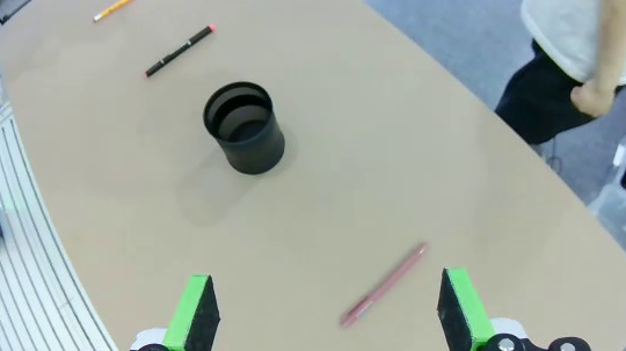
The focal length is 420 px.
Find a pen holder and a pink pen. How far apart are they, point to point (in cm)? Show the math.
Pen holder: at (237, 115), depth ≈ 53.5 cm
Pink pen: at (350, 317), depth ≈ 46.7 cm
Gap across the image ≈ 28.1 cm
Depth gap = 53.5 − 46.7 = 6.8 cm
Straight-line distance = √(gap across the image² + depth gap²) = √(28.1² + 6.8²) = 28.9 cm
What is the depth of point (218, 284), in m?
0.498
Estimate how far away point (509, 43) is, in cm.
170.7
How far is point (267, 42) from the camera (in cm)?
63.1
